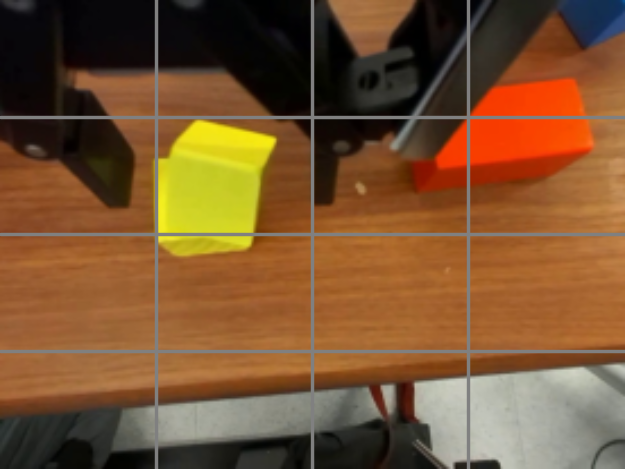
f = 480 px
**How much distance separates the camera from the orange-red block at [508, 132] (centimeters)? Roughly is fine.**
18 cm.

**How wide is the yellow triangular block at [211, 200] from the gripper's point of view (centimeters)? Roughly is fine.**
4 cm.

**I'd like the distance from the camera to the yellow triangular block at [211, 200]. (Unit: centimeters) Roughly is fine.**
17 cm.

